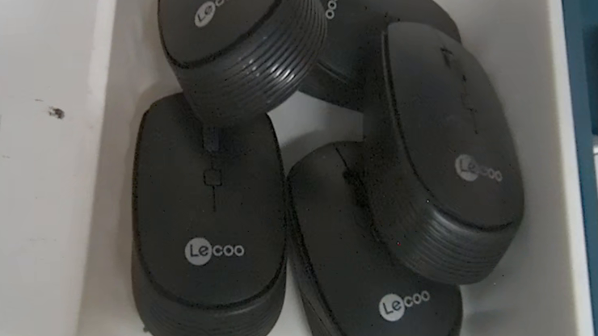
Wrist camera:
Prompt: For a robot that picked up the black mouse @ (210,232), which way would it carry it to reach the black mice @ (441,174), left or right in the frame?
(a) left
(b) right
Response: b

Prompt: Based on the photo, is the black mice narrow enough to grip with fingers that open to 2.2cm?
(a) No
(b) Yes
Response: a

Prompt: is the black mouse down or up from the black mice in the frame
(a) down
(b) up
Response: a

